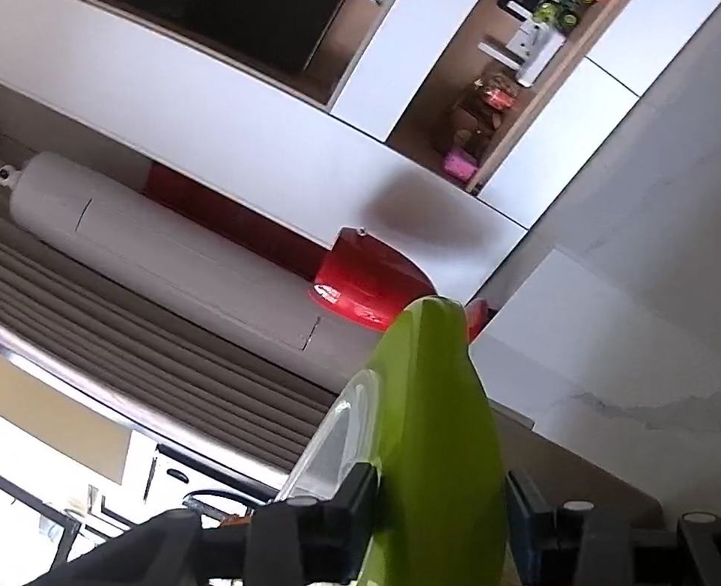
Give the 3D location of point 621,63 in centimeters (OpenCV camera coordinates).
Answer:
(72.5, -68.9, 140.9)

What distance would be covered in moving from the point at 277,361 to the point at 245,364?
0.124 meters

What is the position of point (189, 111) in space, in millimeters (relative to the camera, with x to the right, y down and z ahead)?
(-579, -605, 1743)

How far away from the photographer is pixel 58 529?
101.66 inches

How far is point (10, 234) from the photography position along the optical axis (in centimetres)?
187.6

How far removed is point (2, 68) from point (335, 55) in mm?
1309

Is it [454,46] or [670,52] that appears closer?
[670,52]

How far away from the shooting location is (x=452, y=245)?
1.859m

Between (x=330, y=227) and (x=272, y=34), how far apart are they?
689 millimetres

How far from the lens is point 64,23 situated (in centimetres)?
160.2

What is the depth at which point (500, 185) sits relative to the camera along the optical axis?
171.5 cm

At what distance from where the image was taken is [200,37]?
1.668 metres

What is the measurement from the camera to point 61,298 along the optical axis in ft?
5.947

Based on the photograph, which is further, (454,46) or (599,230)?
(454,46)

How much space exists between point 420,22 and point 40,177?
1.429 metres

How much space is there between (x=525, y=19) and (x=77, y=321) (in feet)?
5.926

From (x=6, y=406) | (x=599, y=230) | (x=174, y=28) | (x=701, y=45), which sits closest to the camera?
(x=599, y=230)

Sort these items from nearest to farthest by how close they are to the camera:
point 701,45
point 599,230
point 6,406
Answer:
point 599,230, point 701,45, point 6,406

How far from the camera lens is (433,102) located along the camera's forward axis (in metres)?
1.862

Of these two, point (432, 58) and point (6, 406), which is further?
point (6, 406)

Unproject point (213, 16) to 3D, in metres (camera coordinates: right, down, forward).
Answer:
(-0.513, -0.926, 1.676)

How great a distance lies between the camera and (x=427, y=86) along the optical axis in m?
1.840

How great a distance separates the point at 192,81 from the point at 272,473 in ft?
4.295
